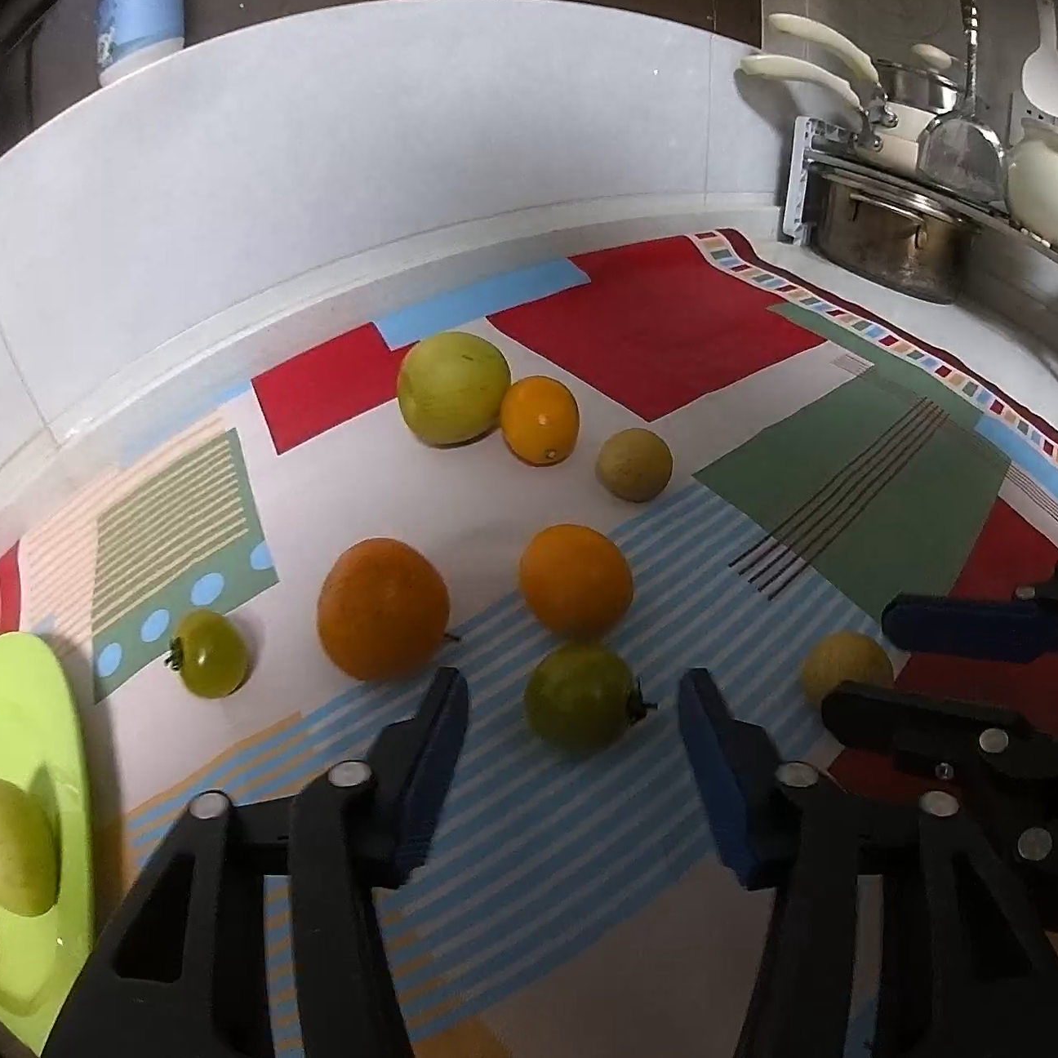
I'd like to know the width of the small orange fruit at <575, 580>. Report lengths in centimeters. 3.0 cm
Straight-line distance, the green tomato at <208, 654> to the small orange fruit at <575, 580>, in centimeters? 11.9 cm
What depth would a depth sensor at the camera report for the small orange fruit at <575, 580>, in centimeters? 13.7 cm
The large yellow-green fruit at <453, 378> is how far from the camera, in centimeters? 18.7 cm
